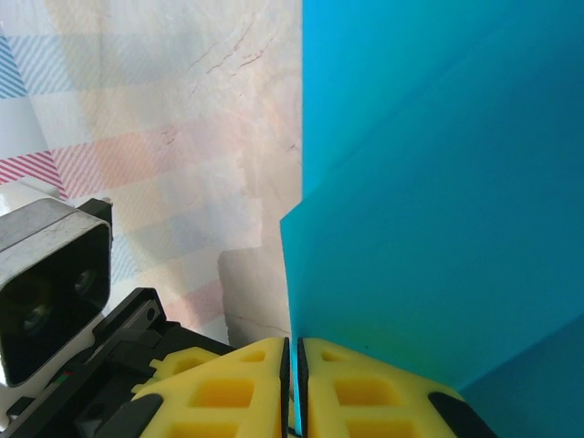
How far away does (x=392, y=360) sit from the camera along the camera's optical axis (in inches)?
2.91

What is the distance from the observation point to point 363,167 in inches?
2.62

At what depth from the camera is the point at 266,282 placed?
0.125m

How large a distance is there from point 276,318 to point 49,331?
0.244 feet

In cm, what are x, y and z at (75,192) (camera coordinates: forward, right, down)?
(47.1, -28.1, -3.7)

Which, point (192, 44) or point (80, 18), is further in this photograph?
point (80, 18)

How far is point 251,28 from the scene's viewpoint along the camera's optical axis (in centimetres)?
8.6

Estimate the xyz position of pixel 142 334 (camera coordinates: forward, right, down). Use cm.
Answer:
(14.8, -6.0, 4.7)

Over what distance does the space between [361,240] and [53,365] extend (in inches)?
5.36

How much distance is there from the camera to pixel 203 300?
0.189 metres

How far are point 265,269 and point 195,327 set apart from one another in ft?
0.386

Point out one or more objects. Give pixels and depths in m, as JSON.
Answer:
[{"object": "paper plane", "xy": [438, 227], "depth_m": 0.058}]

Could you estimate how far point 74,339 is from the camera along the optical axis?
0.146 metres

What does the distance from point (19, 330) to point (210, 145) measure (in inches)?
3.13

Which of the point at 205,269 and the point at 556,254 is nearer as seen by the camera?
the point at 556,254

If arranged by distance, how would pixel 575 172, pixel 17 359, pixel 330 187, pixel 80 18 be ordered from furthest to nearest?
pixel 80 18 > pixel 17 359 > pixel 330 187 > pixel 575 172

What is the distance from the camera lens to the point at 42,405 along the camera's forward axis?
0.400ft

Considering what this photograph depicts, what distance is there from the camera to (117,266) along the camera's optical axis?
1.273 feet
